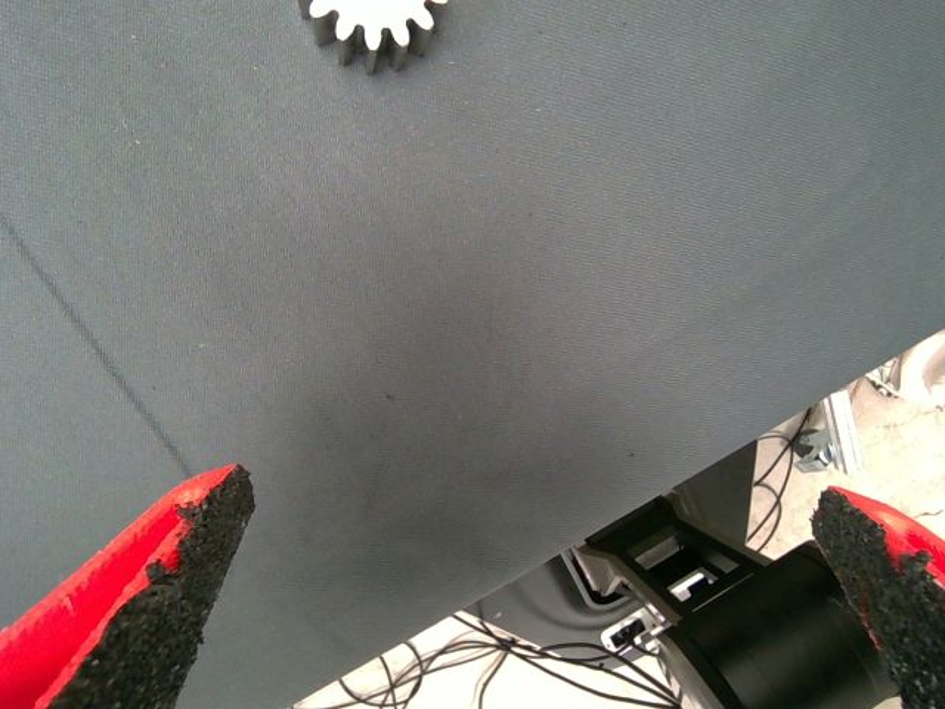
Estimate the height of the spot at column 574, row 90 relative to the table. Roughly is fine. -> 0 inches.
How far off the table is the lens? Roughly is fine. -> 8 inches.
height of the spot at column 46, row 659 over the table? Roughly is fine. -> 5 inches.
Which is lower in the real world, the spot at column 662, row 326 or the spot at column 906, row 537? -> The spot at column 662, row 326.
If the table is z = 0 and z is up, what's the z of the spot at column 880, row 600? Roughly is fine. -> 5 inches.
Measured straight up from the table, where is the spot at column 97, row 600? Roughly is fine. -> 5 inches.
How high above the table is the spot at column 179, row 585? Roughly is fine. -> 5 inches.
